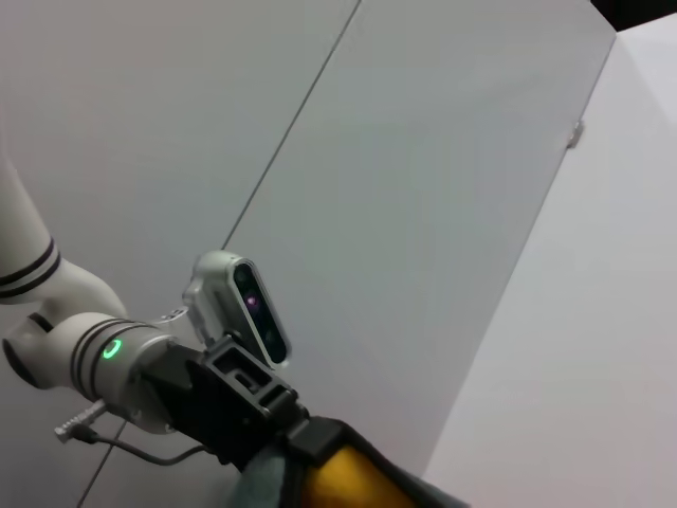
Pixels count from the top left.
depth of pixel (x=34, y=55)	628mm.
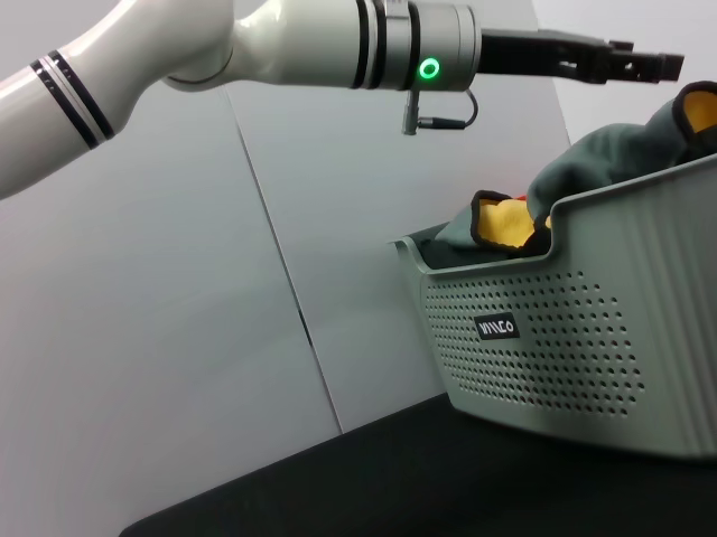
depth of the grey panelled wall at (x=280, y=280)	744mm.
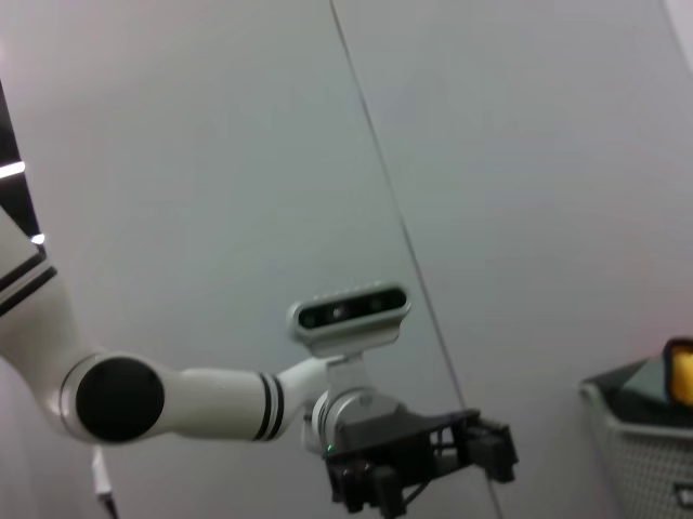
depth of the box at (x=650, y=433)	546mm.
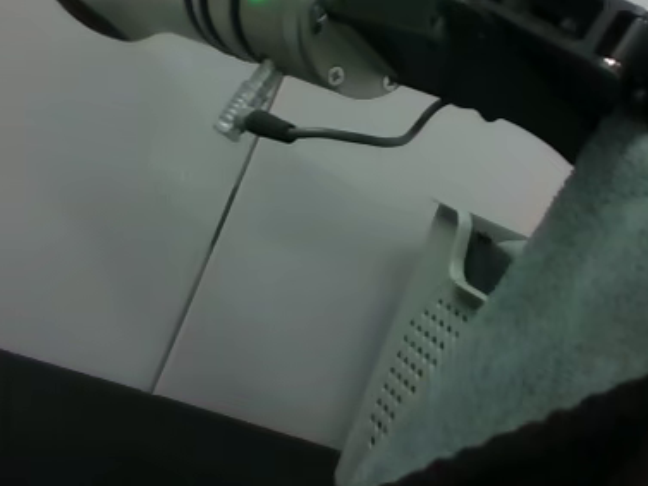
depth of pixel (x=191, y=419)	683mm.
